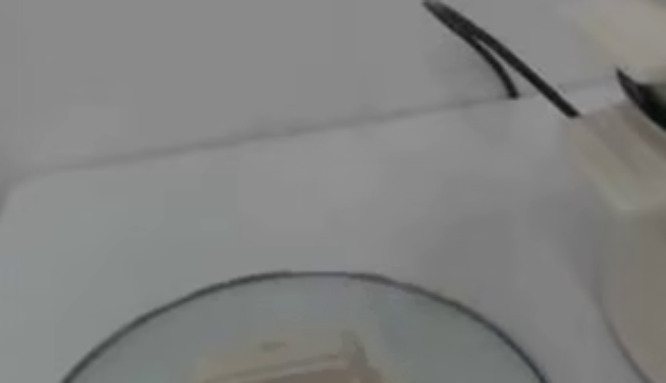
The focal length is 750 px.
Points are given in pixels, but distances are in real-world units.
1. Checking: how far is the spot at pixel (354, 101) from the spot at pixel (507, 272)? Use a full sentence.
The distance of the spot at pixel (354, 101) from the spot at pixel (507, 272) is about 23.9 cm.
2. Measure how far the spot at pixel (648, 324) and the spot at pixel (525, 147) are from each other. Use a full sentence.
Taking depth into account, the spot at pixel (648, 324) and the spot at pixel (525, 147) are 25.6 cm apart.
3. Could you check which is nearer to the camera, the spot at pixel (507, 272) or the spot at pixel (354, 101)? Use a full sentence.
Depth-wise, of the spot at pixel (507, 272) and the spot at pixel (354, 101), the nearer is the spot at pixel (507, 272).
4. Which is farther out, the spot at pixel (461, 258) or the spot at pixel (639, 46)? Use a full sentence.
Of the spot at pixel (461, 258) and the spot at pixel (639, 46), the camera is farther from the spot at pixel (461, 258).
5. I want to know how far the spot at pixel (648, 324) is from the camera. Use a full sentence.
Relative to the camera, the spot at pixel (648, 324) sits at a depth of 37.8 cm.
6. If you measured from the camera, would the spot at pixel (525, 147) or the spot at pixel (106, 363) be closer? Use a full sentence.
Of the spot at pixel (525, 147) and the spot at pixel (106, 363), the shallower in depth is the spot at pixel (106, 363).
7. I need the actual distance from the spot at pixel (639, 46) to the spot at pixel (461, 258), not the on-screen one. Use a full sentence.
From the spot at pixel (639, 46) to the spot at pixel (461, 258) it is 22.8 cm.
